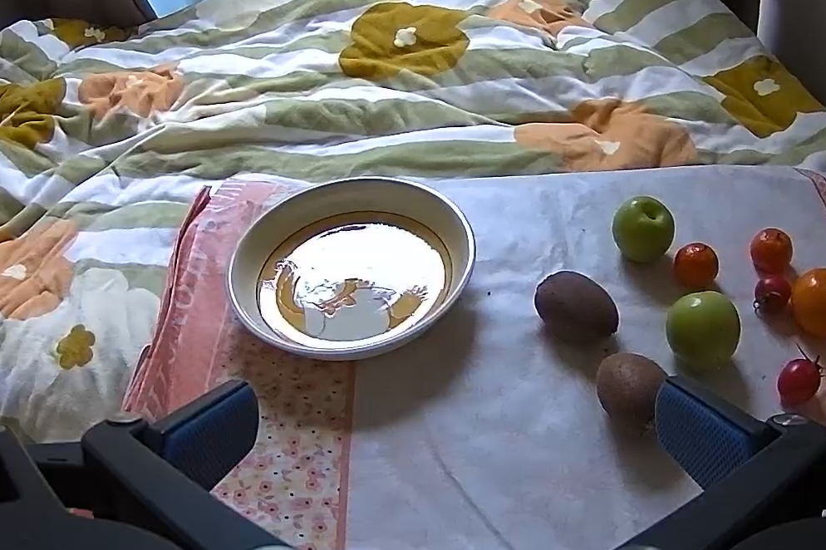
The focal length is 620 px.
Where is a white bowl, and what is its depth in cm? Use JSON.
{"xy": [357, 265], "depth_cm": 51.6}
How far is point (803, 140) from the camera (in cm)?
88.9
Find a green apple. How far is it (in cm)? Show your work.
Pixel: (643, 224)
Opposite edges: (626, 202), (661, 255)
Size in pixels = sqrt((661 - 626)^2 + (255 - 202)^2) = 64 px
Actual size ≈ 5.2 cm
Depth = focal length * actual size / size in pixels = 620 * 5.2 / 64 = 50.4 cm
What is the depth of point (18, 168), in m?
0.935
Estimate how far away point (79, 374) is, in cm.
69.0
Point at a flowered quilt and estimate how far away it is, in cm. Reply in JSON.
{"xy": [7, 288], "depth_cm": 77.9}
